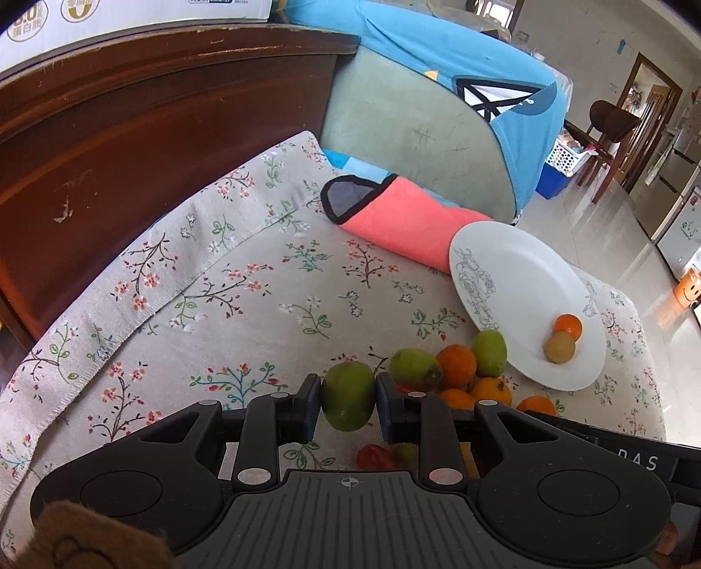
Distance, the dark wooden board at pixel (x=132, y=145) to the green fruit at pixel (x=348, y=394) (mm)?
About 210 millimeters.

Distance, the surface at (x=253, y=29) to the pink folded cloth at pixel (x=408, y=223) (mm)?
About 225 millimeters.

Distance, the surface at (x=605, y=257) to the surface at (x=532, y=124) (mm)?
About 1455 millimeters.

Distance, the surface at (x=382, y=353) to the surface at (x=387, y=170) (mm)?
About 312 millimeters.

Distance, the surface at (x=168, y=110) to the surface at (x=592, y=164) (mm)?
About 2941 millimeters.

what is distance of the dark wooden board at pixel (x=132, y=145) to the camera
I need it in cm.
Approximately 16.6 centimeters.

